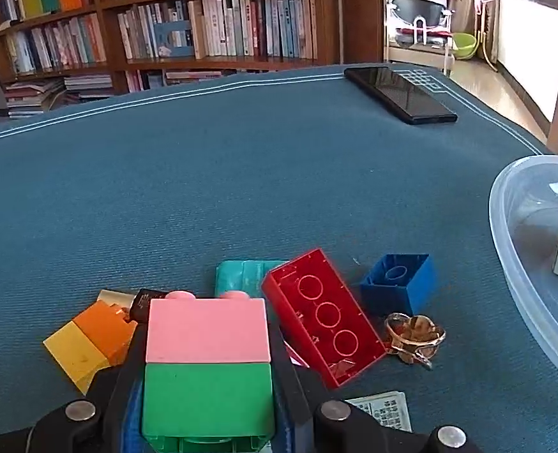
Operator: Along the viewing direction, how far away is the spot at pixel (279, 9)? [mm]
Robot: approximately 1068 mm
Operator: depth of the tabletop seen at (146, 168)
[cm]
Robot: approximately 33.1 cm
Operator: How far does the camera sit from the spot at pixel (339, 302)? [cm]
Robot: approximately 18.3 cm
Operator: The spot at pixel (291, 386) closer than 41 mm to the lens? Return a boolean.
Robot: false
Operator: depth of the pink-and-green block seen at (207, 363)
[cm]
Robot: approximately 9.0 cm
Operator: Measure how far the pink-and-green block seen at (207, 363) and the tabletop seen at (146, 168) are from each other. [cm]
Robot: approximately 27.5 cm
